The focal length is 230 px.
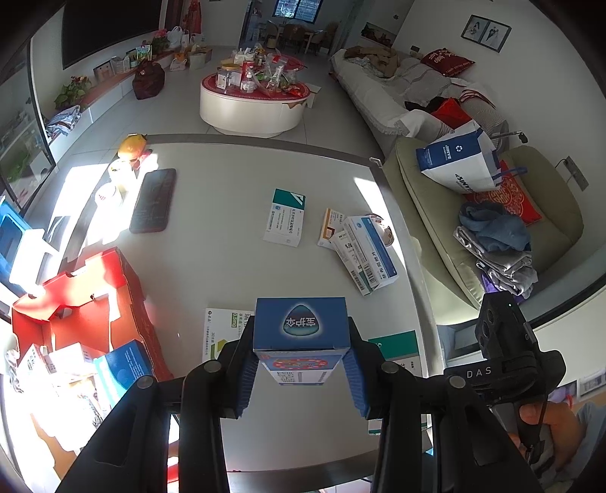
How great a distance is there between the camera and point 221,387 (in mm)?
68

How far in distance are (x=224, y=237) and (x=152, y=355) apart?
0.20 m

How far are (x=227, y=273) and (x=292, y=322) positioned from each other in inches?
9.05

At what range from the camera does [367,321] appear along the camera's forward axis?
12.26 inches

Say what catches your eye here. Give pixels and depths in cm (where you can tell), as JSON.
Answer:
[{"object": "white table", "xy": [227, 212], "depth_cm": 34.6}, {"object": "blue medicine box", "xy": [301, 330], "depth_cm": 9.1}, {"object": "green-and-white box", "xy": [224, 326], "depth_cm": 26.4}, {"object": "red carton", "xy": [91, 303]}]

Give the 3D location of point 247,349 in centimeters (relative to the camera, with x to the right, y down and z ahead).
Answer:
(-2.2, 3.5, 8.8)

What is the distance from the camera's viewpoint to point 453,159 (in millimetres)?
638

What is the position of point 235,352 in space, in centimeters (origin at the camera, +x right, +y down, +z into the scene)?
(-2.7, 3.6, 8.5)

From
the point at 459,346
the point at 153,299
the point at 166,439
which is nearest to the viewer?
the point at 166,439

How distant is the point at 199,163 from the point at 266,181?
13.8 cm

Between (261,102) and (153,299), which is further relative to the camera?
(261,102)

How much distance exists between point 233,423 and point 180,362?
94mm

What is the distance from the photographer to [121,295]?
0.780ft

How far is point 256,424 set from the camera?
0.21m

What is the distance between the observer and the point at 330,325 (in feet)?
0.30

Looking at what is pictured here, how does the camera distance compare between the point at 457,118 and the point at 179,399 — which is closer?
the point at 179,399

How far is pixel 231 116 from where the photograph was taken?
1014 millimetres

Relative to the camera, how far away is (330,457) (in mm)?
210
